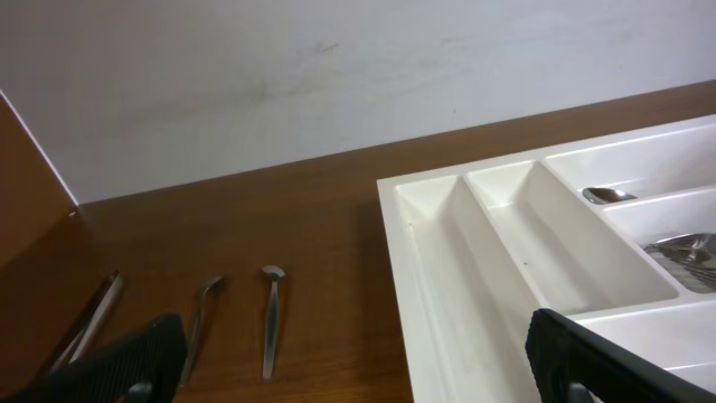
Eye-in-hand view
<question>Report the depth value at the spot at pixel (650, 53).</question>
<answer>55.8 cm.</answer>
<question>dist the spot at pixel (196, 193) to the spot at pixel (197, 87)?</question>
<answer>17.0 cm.</answer>
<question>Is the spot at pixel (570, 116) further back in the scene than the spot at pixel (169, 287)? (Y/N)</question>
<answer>Y.</answer>
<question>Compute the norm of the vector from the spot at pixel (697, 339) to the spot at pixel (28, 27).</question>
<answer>82.5 cm.</answer>
